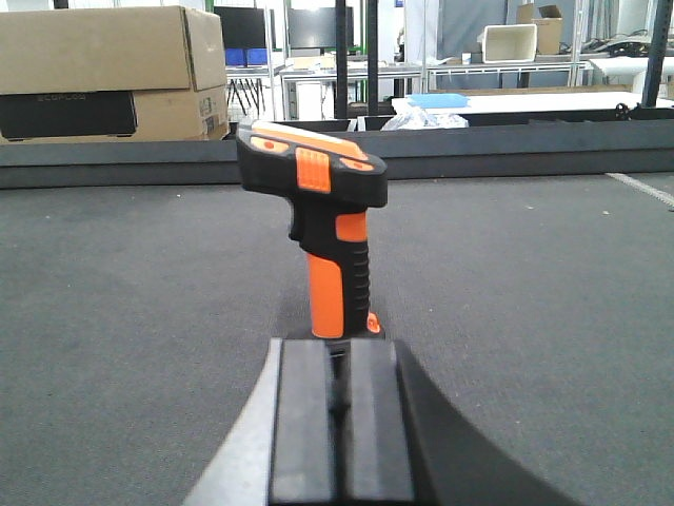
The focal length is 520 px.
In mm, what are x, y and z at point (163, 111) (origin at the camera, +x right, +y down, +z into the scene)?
(-320, -229, 951)

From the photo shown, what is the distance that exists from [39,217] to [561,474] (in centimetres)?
78.0

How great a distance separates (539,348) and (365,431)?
0.37 m

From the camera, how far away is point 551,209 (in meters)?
0.75

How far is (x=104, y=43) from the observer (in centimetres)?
89.9

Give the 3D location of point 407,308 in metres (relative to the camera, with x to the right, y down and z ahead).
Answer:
(0.063, 0.067, 0.490)

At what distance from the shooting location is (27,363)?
1.402ft

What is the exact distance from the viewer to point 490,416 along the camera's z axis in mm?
347

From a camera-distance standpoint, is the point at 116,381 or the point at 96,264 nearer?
the point at 116,381

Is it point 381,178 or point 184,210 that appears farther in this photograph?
point 184,210

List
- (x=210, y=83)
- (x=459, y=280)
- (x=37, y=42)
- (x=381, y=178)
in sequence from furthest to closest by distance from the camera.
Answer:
1. (x=210, y=83)
2. (x=37, y=42)
3. (x=459, y=280)
4. (x=381, y=178)

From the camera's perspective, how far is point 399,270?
0.57m

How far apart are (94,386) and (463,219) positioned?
49.7 cm

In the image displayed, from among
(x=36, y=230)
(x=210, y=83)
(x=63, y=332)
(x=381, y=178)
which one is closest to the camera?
(x=381, y=178)

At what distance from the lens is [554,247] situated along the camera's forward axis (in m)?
0.61

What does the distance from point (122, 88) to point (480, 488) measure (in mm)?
992

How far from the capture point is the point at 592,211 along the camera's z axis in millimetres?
729

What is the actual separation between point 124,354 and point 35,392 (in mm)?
68

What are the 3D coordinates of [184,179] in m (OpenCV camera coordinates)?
(-0.282, -0.105, 0.952)

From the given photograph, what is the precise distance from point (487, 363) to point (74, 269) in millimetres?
470

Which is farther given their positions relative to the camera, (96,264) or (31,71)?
(31,71)

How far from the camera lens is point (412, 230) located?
68.3 cm

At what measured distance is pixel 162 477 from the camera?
309 mm
